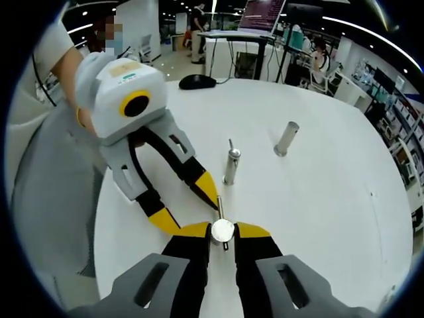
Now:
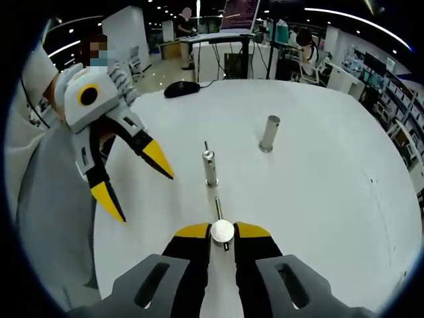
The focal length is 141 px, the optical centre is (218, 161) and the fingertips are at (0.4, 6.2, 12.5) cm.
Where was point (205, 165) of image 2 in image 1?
[228, 164]
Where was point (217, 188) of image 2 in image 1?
[233, 186]
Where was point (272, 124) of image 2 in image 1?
[292, 130]
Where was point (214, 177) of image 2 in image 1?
[233, 176]
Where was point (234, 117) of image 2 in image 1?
[251, 117]
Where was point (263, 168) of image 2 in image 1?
[276, 171]
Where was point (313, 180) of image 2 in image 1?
[320, 188]
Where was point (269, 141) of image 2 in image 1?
[285, 146]
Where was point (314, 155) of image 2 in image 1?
[323, 164]
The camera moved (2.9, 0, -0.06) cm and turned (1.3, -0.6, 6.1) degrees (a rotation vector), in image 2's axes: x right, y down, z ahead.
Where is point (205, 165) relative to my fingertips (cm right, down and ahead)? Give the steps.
In image 1: (228, 164)
Lens distortion: small
With the camera's turn undone = (228, 164) rotated by (-1.3, 0.6, -6.1) degrees = (230, 166)
Shift in x = 230 - 205 = 25 px
Pixels from centre = 230 - 218 = 12 px
Depth = (focal length * move right - pixels from centre * move ahead) / shift = (141 * 2.9 - 12 * (-0.06)) / 25 = (408.9 - (-0.72)) / 25 = 409.62 / 25 = 16.4 cm
Right of the camera = (x - centre x) * depth / focal length = (205 - 218) * 16.4 / 141 = -1.5 cm
Down from the camera = (y - centre y) * depth / focal length = (165 - 161) * 16.4 / 141 = 0.5 cm
Offset = (right, down, depth) - fingertips = (-1.5, 0.5, 16.4) - (0.4, 6.2, 12.5) = (-1.9, -5.7, 3.9) cm
Between the fingers? no
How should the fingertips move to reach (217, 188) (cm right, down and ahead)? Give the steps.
In image 1: (233, 186)
Lens distortion: small
With the camera's turn undone = (233, 186) rotated by (-1.3, 0.6, -6.1) degrees = (237, 188)
Shift in x = 237 - 217 = 20 px
Pixels from centre = 237 - 218 = 19 px
Depth = (focal length * move right - pixels from centre * move ahead) / shift = (141 * 2.9 - 19 * (-0.06)) / 20 = (408.9 - (-1.14)) / 20 = 410.04 / 20 = 20.5 cm
Right of the camera = (x - centre x) * depth / focal length = (217 - 218) * 20.5 / 141 = -0.1 cm
Down from the camera = (y - centre y) * depth / focal length = (188 - 161) * 20.5 / 141 = 3.9 cm
Offset = (right, down, depth) - fingertips = (-0.1, 3.9, 20.5) - (0.4, 6.2, 12.5) = (-0.5, -2.3, 8.0) cm
Between the fingers? no
